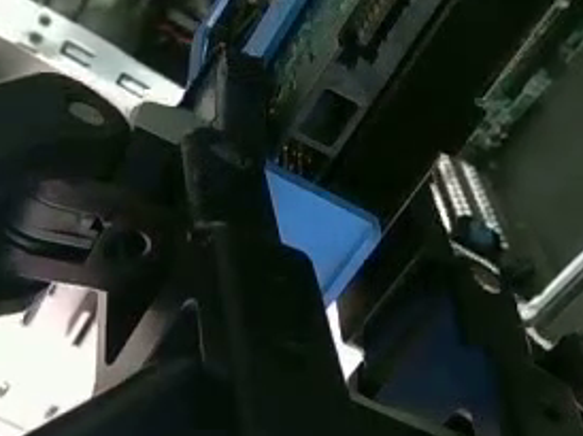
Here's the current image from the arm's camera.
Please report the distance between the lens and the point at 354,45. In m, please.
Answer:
about 0.124 m
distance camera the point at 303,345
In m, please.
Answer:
about 0.084 m
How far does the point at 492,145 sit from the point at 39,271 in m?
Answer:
about 0.417 m
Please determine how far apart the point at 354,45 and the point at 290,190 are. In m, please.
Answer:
about 0.023 m
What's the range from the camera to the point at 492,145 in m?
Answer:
about 0.492 m
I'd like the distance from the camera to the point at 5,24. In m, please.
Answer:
about 0.285 m
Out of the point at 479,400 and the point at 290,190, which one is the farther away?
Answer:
the point at 290,190
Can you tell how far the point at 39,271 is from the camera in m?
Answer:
about 0.105 m
